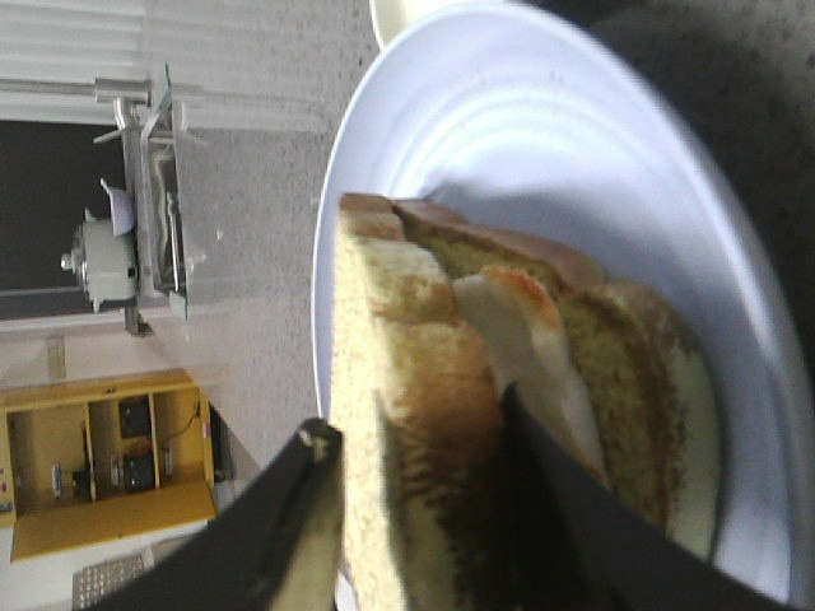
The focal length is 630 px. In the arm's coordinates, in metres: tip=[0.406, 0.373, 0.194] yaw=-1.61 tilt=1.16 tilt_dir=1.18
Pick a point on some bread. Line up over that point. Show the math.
Bread: at (383, 383)
Spot straight below the gripper: (419, 462)
Error right in the picture ≈ 0.006 m, after correcting for the viewing angle (in raw pixels, the point is left of the landing spot)
Error up in the picture ≈ 0.016 m
Picture right, in the arm's axes = (cos(yaw), sin(yaw)) = (cos(-1.61), sin(-1.61)) = (-0.039, -0.999)
Picture up, in the arm's axes = (-sin(yaw), cos(yaw)) = (0.999, -0.039)
Move = error right * picture right + error up * picture up = 0.006 * (-0.039, -0.999) + 0.016 * (0.999, -0.039) = (0.016, -0.007) m
Target = tip + move = (0.406, 0.373) + (0.016, -0.007) = (0.422, 0.366) m
Length of the move = sqrt(0.016^2 + (-0.007)^2) = 0.017 m
Lined up to begin with (within 0.02 m)? 0.017 < 0.02, so yes
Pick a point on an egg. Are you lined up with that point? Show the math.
Egg: at (516, 320)
Spot straight below the gripper: (419, 462)
Error right in the picture ≈ -0.008 m, after correcting for the viewing angle (in raw pixels, the point is right of the landing spot)
Error up in the picture ≈ 0.024 m
Picture right, in the arm's axes = (cos(yaw), sin(yaw)) = (cos(-1.61), sin(-1.61)) = (-0.039, -0.999)
Picture up, in the arm's axes = (-sin(yaw), cos(yaw)) = (0.999, -0.039)
Move = error right * picture right + error up * picture up = -0.008 * (-0.039, -0.999) + 0.024 * (0.999, -0.039) = (0.024, 0.007) m
Target = tip + move = (0.406, 0.373) + (0.024, 0.007) = (0.430, 0.380) m
Length of the move = sqrt(0.024^2 + 0.007^2) = 0.025 m
Lined up (within 0.02 m)? 0.025 >= 0.02, so no
